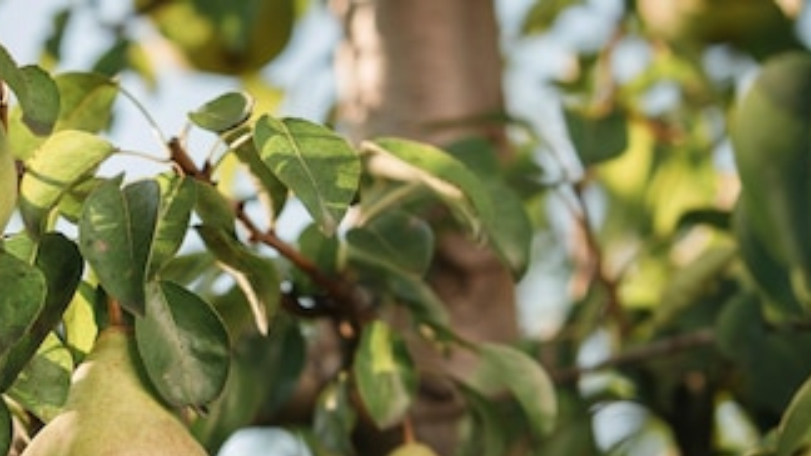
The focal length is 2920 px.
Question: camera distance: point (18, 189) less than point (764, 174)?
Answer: nope

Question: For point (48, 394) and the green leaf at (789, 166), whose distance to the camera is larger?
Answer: point (48, 394)

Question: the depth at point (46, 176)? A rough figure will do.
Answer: approx. 0.99 m

